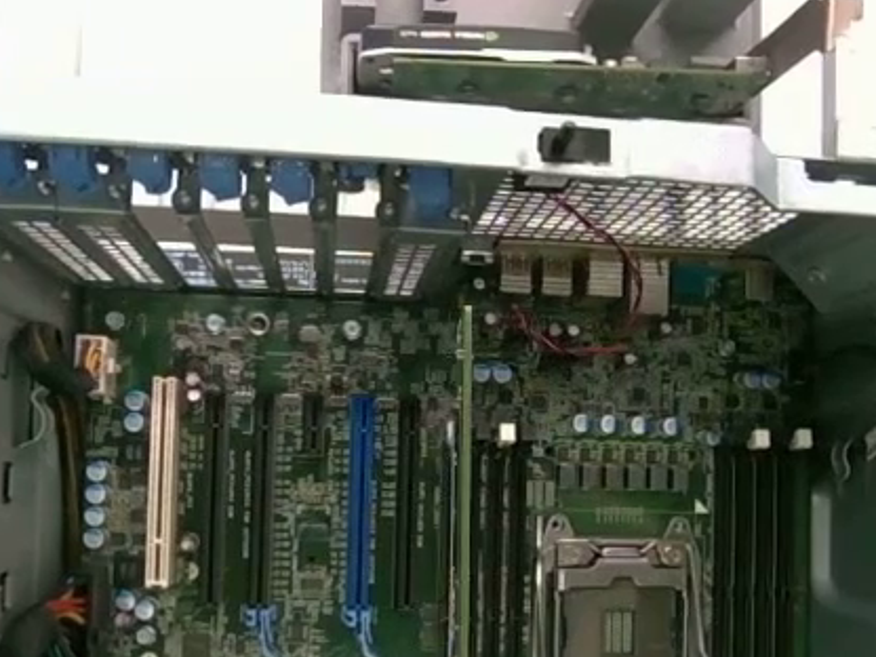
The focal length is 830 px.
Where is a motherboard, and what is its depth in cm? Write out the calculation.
Location: (373, 521)
Edge pixels: (97, 566), (794, 553)
Size in pixels = √((794 - 97)² + (566 - 553)²) = 697 px
True size ≈ 30.8 cm
Depth = focal length · true size / size in pixels = 830 · 30.8 / 697 = 36.7 cm
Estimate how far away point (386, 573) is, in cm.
36.0
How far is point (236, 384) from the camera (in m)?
0.36
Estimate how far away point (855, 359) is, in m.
0.35
